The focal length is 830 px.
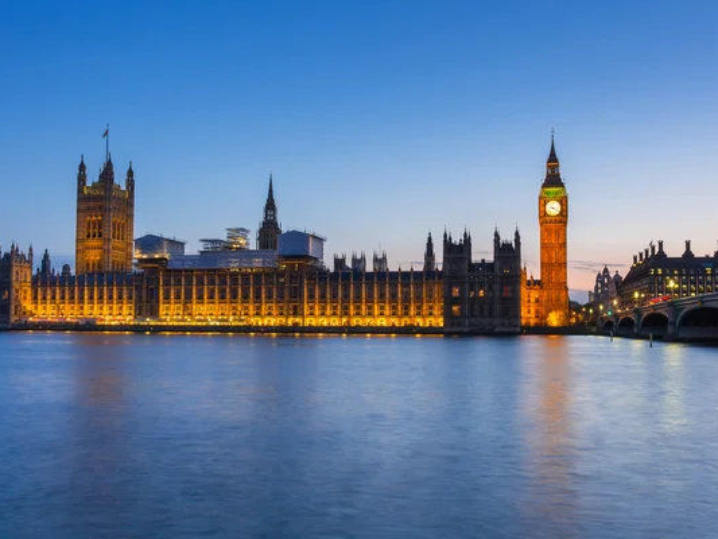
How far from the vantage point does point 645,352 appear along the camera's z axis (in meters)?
79.1

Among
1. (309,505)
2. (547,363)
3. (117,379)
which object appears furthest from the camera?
(547,363)

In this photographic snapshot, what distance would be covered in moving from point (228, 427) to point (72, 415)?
695 centimetres

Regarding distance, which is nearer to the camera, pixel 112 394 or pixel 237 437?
pixel 237 437

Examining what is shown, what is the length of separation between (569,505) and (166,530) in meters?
8.04

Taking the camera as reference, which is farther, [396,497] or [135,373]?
[135,373]

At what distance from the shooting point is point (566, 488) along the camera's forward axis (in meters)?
18.6

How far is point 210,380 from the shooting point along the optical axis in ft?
152

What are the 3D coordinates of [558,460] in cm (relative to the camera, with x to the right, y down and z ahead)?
(531, 508, 2210)

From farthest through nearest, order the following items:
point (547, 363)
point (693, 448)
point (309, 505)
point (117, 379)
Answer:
point (547, 363)
point (117, 379)
point (693, 448)
point (309, 505)

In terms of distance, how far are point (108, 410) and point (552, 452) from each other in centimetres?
1773

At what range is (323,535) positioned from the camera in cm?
1485

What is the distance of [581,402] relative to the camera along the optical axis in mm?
36134

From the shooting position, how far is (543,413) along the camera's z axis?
32.4m

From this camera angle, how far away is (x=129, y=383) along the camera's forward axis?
4366 cm

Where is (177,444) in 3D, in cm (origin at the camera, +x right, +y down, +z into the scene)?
(-540, 518, 2454)

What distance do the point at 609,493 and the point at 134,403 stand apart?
22158 millimetres

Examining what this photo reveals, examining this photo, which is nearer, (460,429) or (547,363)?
(460,429)

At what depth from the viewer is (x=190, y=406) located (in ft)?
111

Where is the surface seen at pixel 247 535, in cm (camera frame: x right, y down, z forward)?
(-201, 479, 1489)

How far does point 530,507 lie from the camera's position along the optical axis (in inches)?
667

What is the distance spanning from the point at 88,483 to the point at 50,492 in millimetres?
1065

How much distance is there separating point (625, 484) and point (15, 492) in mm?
13692
